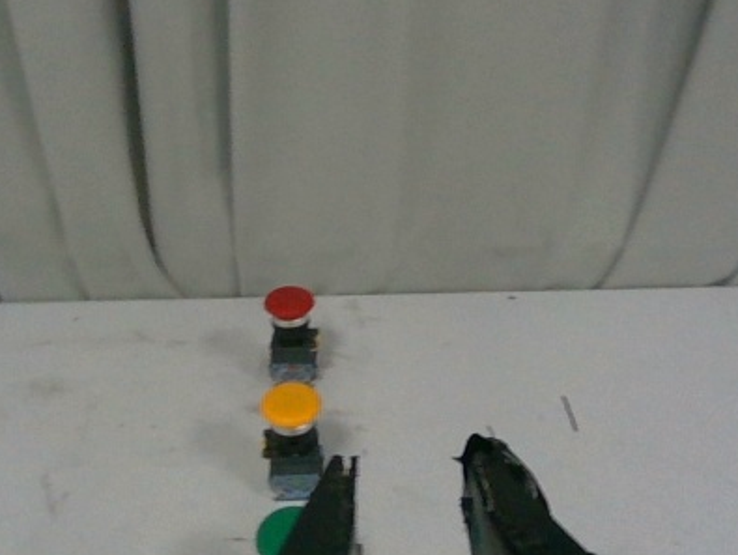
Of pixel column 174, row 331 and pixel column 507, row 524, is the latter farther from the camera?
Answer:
No
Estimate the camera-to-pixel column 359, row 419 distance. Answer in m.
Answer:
About 0.555 m
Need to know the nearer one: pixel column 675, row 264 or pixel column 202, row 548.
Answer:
Pixel column 202, row 548
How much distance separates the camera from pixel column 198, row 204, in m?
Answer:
About 0.613 m
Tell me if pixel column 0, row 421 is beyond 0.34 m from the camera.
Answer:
Yes
